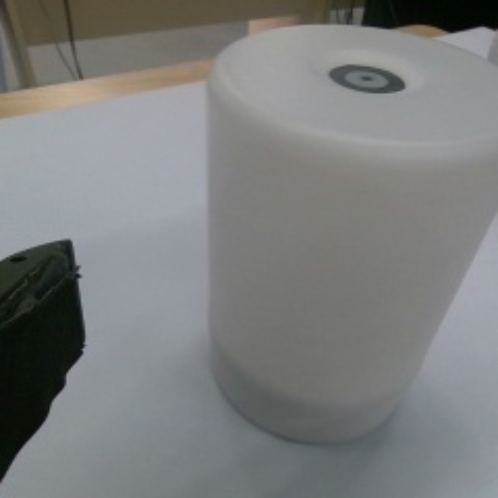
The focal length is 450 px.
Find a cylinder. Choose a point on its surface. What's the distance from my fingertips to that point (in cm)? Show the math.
Where the fingertips would meet: pixel (297, 274), depth ≈ 11.2 cm
Cylinder: pixel (351, 227), depth ≈ 10.3 cm
Forward = object depth - fingertip depth = 10.3 - 11.2 = -0.9 cm
Right of the fingertips ≈ 1.2 cm
Down from the fingertips ≈ -1.1 cm
Distance = sqrt(forward^2 + right^2 + down^2) = sqrt((-0.9)^2 + 1.2^2 + (-1.1)^2) = 1.9 cm
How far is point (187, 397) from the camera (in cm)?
17.7
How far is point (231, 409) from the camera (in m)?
0.17
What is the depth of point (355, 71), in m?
0.12
